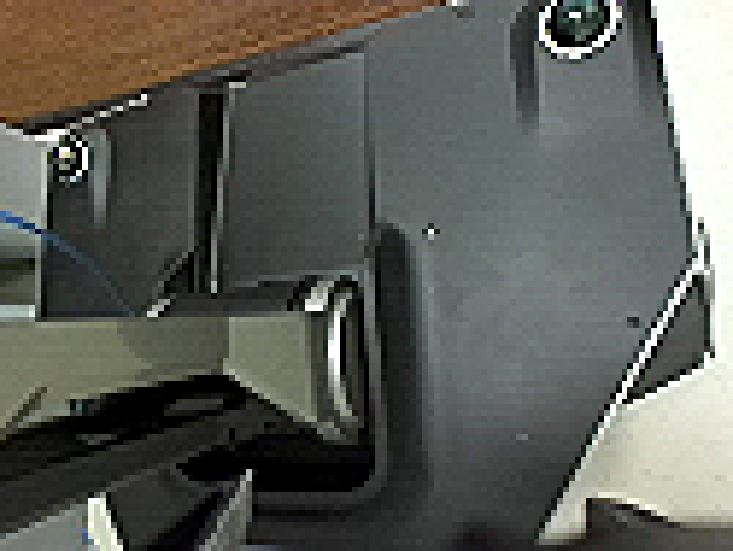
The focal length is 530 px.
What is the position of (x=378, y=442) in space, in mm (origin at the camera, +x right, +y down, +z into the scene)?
(8, 126, 400)

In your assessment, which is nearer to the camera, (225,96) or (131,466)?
(131,466)

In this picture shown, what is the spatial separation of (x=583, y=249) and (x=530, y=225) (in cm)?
4.0

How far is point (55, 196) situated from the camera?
1.927 feet

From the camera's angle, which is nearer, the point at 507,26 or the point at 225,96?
the point at 507,26

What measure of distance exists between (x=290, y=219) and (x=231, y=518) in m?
0.415

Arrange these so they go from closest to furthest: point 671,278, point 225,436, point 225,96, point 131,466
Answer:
point 131,466, point 225,436, point 671,278, point 225,96

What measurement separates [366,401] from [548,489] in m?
0.135

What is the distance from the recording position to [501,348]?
395mm

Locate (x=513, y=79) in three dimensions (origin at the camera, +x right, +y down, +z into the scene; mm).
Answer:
(115, -156, 428)

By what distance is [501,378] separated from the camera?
0.391 m

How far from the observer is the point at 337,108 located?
518 millimetres

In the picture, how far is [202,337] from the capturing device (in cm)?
26.4

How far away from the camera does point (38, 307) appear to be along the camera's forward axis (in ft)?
1.883

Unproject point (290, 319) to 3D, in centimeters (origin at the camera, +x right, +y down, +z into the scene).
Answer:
(-4.7, 2.7, 32.3)

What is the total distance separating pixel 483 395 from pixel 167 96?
0.442 m

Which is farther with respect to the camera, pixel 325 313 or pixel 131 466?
pixel 325 313

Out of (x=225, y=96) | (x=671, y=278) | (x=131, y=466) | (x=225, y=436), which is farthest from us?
(x=225, y=96)

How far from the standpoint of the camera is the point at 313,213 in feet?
1.657

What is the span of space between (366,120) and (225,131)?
18.0 centimetres

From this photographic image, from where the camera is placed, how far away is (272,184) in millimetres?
533

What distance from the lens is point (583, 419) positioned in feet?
1.212

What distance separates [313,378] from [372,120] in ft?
0.794
